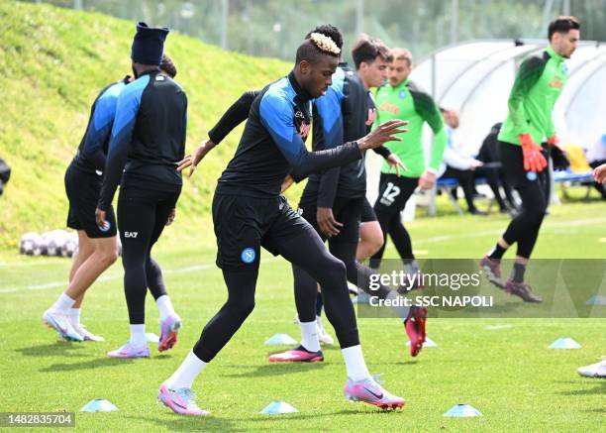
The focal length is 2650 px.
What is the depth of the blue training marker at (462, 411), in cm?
1402.3
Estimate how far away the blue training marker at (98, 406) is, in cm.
1448.4
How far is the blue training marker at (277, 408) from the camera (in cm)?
1438.3
